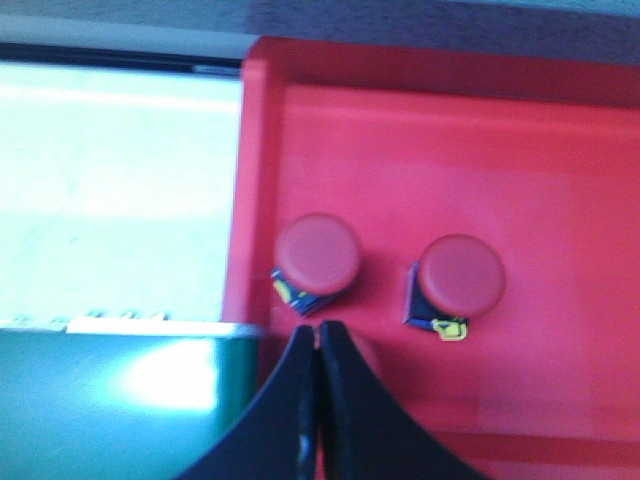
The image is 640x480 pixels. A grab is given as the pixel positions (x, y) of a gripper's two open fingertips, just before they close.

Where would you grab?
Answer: [[258, 253], [375, 281]]

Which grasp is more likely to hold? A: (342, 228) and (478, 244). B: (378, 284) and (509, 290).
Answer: B

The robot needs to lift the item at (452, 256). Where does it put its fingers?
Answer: [[410, 235], [481, 339]]

